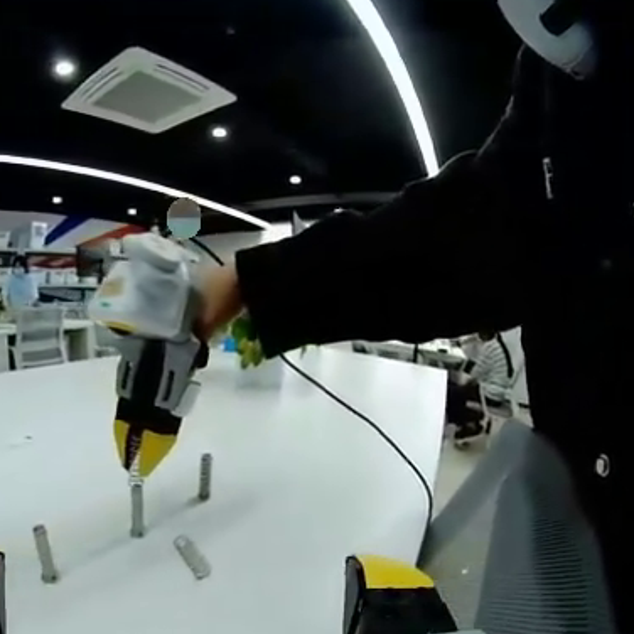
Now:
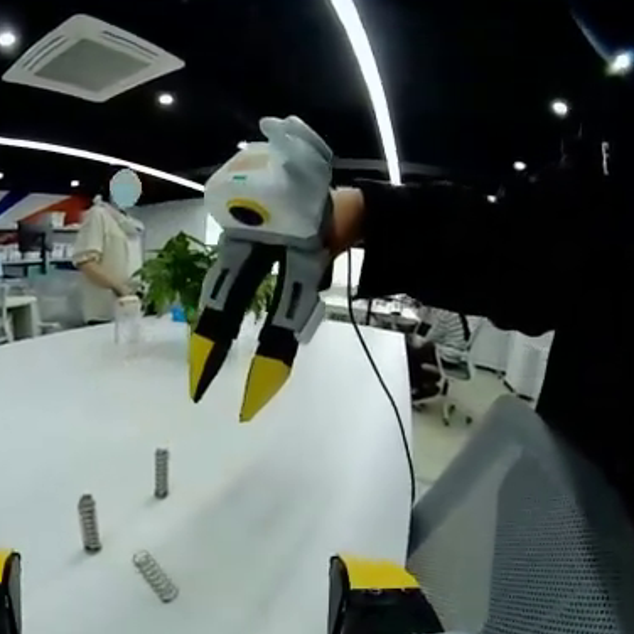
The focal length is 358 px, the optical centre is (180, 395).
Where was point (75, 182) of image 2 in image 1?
[132, 211]
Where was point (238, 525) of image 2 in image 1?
[269, 524]
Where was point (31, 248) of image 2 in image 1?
[88, 273]
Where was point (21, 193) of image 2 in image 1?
[79, 218]
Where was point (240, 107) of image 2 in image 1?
[291, 142]
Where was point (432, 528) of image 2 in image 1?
[444, 543]
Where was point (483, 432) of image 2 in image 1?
[491, 456]
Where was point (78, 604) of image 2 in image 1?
[121, 575]
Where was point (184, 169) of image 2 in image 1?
[241, 202]
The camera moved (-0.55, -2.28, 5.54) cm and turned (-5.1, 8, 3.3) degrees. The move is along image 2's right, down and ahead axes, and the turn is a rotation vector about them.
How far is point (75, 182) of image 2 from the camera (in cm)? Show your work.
In image 1: (132, 211)
Lens distortion: too large to triangulate
Depth ≈ 537.7 cm
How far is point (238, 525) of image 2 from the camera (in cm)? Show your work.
In image 1: (269, 524)
Lens distortion: too large to triangulate
Depth ≈ 32.9 cm
